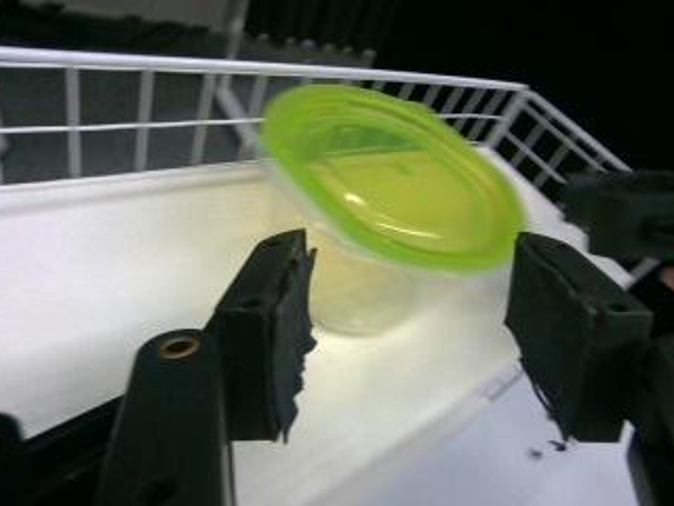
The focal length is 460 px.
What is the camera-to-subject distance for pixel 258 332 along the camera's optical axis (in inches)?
2.78

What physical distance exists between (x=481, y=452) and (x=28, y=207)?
0.387 metres

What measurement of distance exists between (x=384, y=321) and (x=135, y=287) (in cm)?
10.1

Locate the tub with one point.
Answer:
[386,184]

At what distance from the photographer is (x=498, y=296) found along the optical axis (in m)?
0.239

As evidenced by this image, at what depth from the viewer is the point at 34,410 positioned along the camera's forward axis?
14.3 centimetres

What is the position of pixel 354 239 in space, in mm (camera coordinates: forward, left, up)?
(141, -6, 4)

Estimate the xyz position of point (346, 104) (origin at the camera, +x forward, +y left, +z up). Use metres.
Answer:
(0.196, -0.004, 0.063)

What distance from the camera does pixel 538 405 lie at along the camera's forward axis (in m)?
0.461

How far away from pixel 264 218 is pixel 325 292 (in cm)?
4.9

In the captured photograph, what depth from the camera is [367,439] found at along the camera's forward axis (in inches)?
6.36

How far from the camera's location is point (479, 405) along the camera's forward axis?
0.429m

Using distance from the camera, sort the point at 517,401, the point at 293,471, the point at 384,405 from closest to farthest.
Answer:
the point at 293,471, the point at 384,405, the point at 517,401

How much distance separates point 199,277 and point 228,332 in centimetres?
12.4

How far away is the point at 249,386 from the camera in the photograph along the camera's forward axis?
72 mm

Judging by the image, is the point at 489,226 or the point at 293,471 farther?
the point at 489,226

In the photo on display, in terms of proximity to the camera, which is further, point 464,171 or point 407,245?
point 464,171

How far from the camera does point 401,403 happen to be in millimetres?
176
